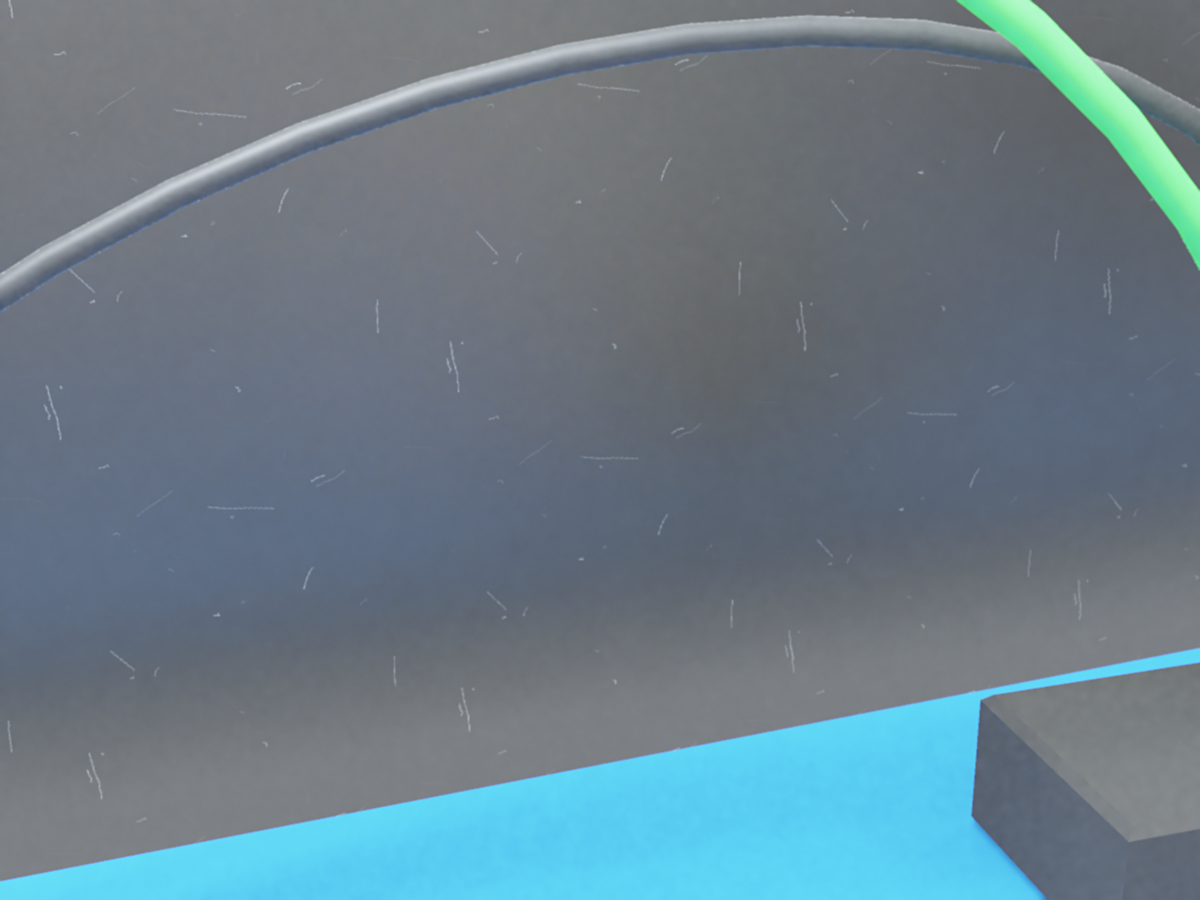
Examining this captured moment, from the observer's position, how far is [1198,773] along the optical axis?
35.9 cm

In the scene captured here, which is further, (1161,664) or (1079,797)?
(1161,664)

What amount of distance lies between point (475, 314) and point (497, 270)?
1.2 centimetres

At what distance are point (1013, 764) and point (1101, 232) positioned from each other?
17.7 cm

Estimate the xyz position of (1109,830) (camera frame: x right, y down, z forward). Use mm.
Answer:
(97, 72, 346)

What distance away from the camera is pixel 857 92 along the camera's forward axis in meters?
0.46

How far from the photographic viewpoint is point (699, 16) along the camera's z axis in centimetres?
43.4

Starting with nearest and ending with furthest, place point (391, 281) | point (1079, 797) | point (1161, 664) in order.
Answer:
point (1079, 797)
point (391, 281)
point (1161, 664)

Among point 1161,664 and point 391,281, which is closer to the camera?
point 391,281

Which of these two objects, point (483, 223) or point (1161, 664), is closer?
point (483, 223)

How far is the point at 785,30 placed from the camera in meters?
0.30

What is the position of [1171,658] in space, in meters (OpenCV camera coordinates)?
(0.150, 0.055, 0.477)

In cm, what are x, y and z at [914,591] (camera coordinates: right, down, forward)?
(8.8, 4.0, 51.3)

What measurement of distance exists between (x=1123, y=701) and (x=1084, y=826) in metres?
0.04

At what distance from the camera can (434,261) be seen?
0.43 metres

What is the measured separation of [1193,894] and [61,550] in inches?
10.11

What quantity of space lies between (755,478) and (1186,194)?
0.638 ft

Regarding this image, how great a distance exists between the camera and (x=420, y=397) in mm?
441

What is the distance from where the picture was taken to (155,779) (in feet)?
1.47

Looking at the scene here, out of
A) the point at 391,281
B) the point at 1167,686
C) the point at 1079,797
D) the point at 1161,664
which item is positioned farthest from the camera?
the point at 1161,664

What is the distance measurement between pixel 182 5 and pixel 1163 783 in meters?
0.26

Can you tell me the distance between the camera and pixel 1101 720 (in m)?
0.38

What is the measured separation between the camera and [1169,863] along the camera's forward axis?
0.34m
